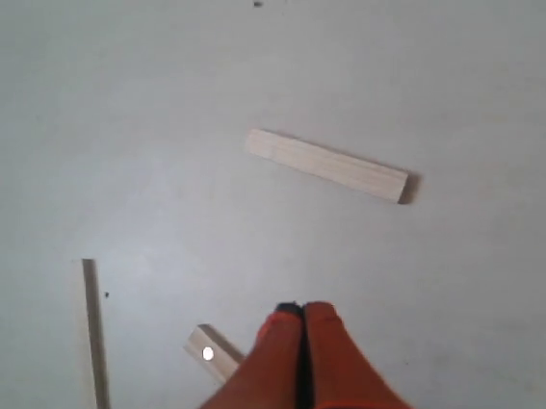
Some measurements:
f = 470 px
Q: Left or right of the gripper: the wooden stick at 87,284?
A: left
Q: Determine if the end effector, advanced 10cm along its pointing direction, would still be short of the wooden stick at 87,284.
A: Yes.
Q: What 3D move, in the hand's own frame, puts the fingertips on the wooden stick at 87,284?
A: 16.4cm to the left, 10.8cm down, 22.2cm forward.
